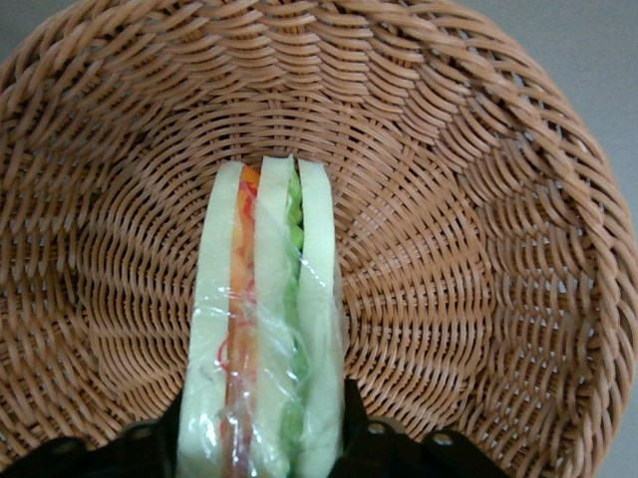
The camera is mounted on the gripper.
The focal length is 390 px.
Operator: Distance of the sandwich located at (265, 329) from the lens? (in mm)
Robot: 121 mm.
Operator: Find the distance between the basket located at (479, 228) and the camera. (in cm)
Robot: 18.2 cm.
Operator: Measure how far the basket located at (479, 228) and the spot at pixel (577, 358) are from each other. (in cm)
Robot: 6.7 cm.
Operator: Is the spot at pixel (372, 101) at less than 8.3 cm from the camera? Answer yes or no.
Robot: No.
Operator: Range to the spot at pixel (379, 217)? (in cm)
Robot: 18.1 cm.
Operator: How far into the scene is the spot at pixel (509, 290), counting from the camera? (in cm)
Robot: 18.1 cm.
